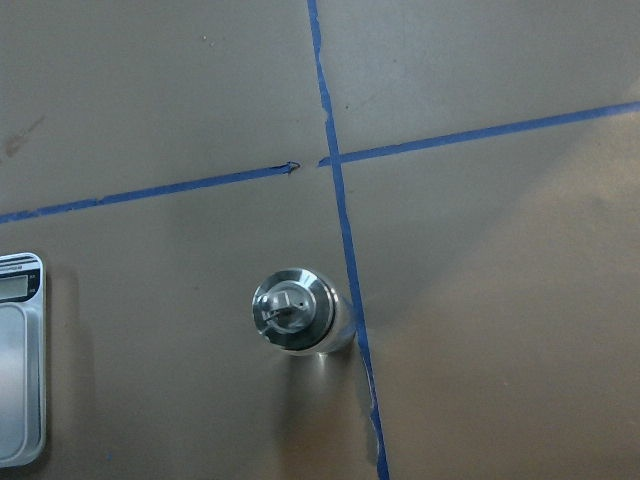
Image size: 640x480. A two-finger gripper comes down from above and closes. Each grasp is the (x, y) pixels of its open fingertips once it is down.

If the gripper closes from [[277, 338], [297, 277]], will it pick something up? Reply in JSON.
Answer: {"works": false, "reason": "too_narrow"}

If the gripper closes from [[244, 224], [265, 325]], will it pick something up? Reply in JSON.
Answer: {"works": false, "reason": "finger_hits_object"}

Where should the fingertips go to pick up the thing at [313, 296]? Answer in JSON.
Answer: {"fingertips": [[277, 360], [320, 262]]}

